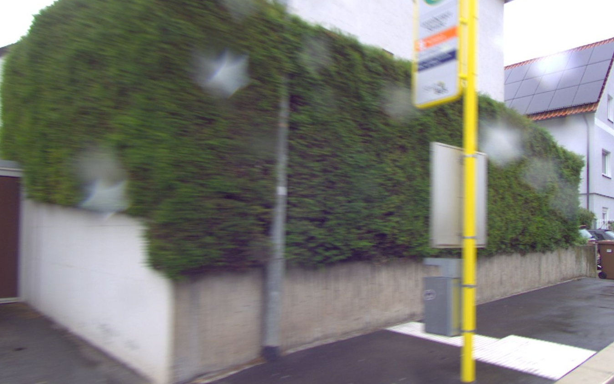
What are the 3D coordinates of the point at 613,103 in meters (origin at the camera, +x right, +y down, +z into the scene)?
(15.19, -4.19, 22.12)

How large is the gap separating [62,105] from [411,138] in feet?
13.6

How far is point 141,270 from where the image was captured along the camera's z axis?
423 cm

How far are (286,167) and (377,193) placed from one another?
133cm

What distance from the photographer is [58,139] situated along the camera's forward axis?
561cm

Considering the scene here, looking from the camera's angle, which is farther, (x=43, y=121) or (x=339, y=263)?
(x=43, y=121)

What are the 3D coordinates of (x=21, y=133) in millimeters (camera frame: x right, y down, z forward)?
(-4355, -849, 7096)

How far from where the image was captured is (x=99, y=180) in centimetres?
459

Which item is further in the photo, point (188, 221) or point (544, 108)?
point (544, 108)

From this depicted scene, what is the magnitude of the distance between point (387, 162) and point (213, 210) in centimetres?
241

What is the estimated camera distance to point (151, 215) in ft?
12.5

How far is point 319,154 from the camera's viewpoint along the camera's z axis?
472 centimetres

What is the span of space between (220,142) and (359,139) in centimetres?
190

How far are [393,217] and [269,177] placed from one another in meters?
1.91

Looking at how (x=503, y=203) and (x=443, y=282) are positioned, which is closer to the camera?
(x=443, y=282)

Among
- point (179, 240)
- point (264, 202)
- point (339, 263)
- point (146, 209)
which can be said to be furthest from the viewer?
point (339, 263)

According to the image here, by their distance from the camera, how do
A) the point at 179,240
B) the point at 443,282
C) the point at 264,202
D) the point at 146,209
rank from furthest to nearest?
1. the point at 443,282
2. the point at 264,202
3. the point at 146,209
4. the point at 179,240

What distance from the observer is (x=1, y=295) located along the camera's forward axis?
766 cm

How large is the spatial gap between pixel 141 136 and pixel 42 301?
14.4 ft

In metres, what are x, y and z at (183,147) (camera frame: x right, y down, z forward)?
(-0.99, -0.34, 3.68)

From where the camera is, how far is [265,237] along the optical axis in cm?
432

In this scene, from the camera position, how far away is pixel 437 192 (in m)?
3.60

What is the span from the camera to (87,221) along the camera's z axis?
5.48m
